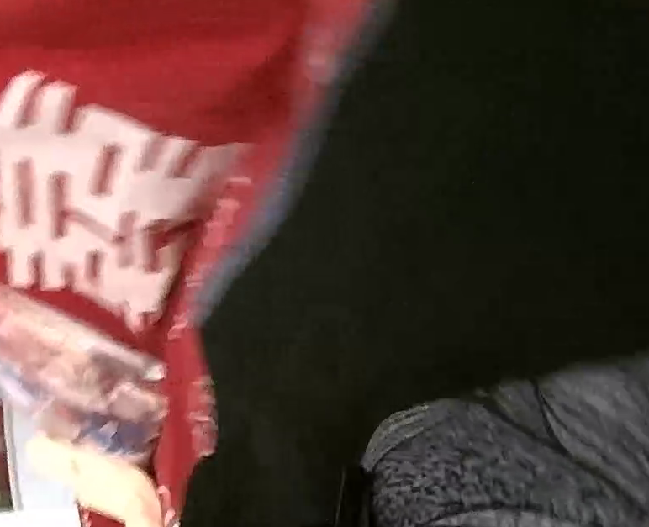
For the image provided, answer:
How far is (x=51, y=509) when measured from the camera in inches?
85.21

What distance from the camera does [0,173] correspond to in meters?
0.543

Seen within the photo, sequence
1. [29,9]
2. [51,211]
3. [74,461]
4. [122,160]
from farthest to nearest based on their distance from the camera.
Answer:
[74,461] > [51,211] > [122,160] > [29,9]

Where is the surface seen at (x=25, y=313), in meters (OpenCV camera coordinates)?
(-0.450, 0.055, 0.681)

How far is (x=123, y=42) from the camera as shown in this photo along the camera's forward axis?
0.430 metres

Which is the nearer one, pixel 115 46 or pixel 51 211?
pixel 115 46

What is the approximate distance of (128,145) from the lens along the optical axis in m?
0.501

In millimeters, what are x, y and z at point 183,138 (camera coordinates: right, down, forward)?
(-140, -127, 491)

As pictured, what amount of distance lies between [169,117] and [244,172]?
4.08 inches

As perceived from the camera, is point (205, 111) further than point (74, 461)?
No

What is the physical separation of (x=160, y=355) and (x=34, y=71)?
0.462m

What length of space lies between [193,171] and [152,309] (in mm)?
251

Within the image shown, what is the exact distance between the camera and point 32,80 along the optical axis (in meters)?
0.456

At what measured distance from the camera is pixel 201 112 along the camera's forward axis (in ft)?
1.542

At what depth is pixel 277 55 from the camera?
0.450 meters

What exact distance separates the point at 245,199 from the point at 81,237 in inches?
9.98

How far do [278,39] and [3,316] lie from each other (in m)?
0.562

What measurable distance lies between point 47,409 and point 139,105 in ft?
1.814

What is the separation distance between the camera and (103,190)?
551 mm

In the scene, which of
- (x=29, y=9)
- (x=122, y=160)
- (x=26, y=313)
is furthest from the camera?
(x=26, y=313)

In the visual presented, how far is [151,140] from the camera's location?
19.38 inches

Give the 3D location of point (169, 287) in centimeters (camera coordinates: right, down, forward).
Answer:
(-21.3, 2.8, 68.8)

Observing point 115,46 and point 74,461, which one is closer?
point 115,46
